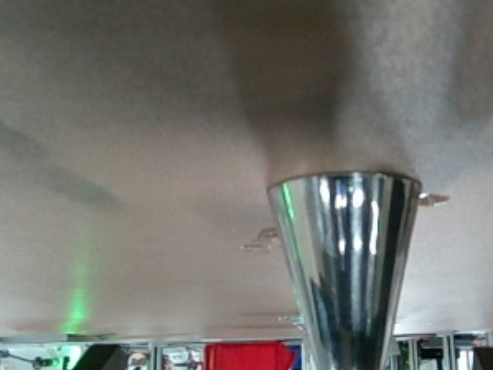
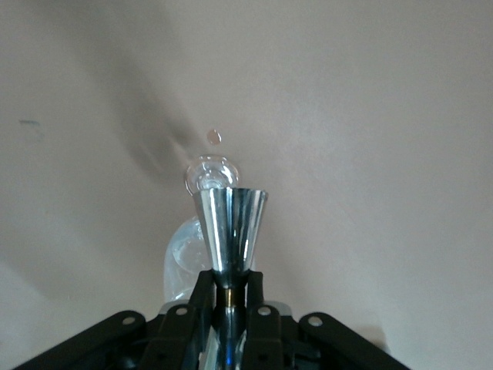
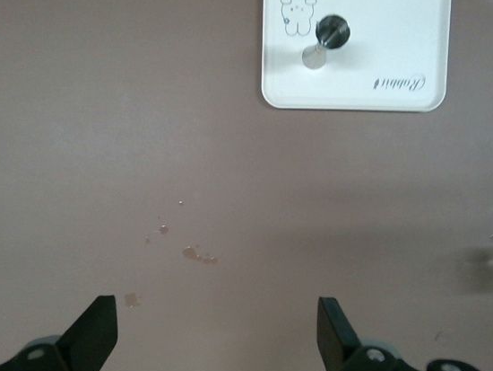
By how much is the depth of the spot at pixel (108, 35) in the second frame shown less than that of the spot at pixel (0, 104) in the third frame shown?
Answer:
293 millimetres
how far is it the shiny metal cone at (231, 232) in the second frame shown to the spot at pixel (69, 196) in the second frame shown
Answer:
318 millimetres
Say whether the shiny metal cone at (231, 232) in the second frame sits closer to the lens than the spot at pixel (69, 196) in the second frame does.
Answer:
yes
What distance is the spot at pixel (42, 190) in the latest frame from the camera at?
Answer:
590 millimetres
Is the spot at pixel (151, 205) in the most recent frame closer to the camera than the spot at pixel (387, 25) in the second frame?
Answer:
no
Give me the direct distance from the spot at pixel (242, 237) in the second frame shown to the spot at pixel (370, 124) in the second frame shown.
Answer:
282 millimetres
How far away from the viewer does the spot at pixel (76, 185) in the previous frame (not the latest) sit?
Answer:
365 millimetres
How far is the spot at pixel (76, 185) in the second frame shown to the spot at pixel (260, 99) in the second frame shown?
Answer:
247 millimetres
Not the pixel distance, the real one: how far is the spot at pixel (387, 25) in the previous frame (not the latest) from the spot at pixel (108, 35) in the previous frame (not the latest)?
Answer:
279 millimetres
